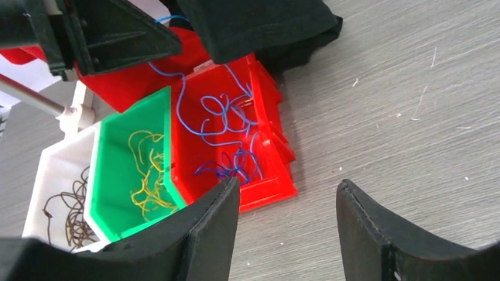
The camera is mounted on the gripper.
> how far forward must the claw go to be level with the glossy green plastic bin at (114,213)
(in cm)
About 11.9 cm.
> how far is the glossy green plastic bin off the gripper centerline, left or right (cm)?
Left by 21.6 cm.
